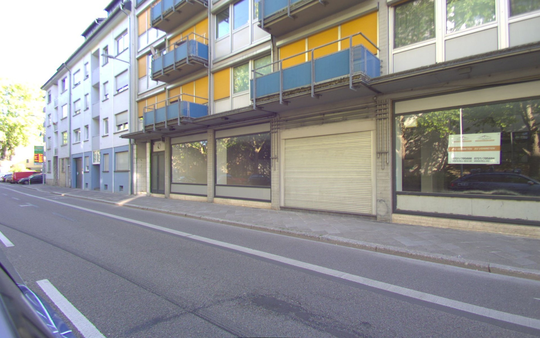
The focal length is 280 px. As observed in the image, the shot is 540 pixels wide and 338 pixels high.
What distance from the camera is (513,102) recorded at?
644 centimetres

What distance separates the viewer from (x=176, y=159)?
16117 mm

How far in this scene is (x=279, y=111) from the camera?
10307mm

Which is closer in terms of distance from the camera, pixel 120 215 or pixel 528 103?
pixel 528 103

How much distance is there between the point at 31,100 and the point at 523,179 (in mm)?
99521

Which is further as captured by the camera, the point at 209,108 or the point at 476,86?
the point at 209,108

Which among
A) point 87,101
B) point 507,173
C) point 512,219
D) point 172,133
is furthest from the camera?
point 87,101

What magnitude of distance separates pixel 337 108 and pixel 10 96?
9940 centimetres

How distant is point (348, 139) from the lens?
8.71m

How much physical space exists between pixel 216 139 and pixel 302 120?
502 centimetres

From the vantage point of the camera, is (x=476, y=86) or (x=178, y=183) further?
(x=178, y=183)

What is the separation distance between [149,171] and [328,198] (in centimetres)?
1226

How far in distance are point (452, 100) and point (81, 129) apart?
29745 mm

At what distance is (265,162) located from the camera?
71.9 feet

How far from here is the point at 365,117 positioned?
838cm

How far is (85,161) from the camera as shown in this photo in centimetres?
2599

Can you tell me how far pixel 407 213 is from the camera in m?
7.59

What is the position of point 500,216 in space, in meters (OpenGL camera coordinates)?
(5.28, -1.06, -6.31)

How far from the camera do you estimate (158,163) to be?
16.7 metres

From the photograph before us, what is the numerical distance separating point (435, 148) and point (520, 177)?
900cm

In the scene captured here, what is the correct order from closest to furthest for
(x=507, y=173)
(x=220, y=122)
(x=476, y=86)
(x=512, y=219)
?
(x=512, y=219)
(x=476, y=86)
(x=220, y=122)
(x=507, y=173)

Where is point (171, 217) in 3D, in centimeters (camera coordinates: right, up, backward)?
(-350, -179, -1040)

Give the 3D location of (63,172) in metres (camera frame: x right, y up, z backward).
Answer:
(-22.42, -0.48, -31.11)
